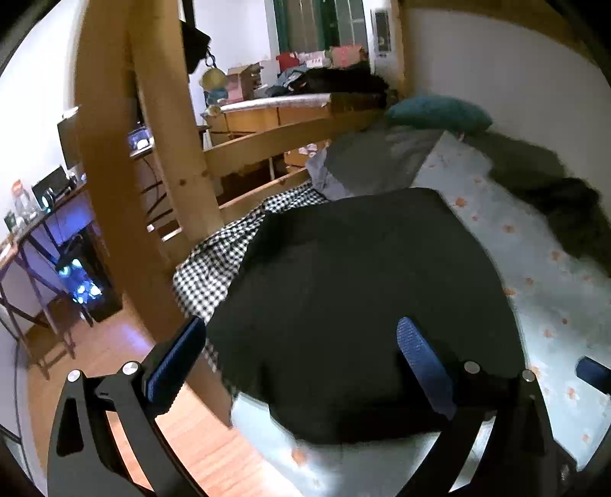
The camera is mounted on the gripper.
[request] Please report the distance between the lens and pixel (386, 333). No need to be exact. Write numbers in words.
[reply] Fifteen centimetres
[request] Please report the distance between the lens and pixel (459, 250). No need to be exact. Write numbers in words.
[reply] Twenty centimetres
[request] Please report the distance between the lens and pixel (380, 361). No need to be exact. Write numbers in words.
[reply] Fourteen centimetres
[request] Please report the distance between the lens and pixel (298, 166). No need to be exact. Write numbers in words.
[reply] One hundred one centimetres
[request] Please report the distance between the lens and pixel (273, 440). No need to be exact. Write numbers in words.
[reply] Twenty-five centimetres
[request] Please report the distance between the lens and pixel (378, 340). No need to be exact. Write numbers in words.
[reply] Fifteen centimetres
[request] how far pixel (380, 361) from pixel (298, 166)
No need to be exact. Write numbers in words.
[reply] Ninety-eight centimetres
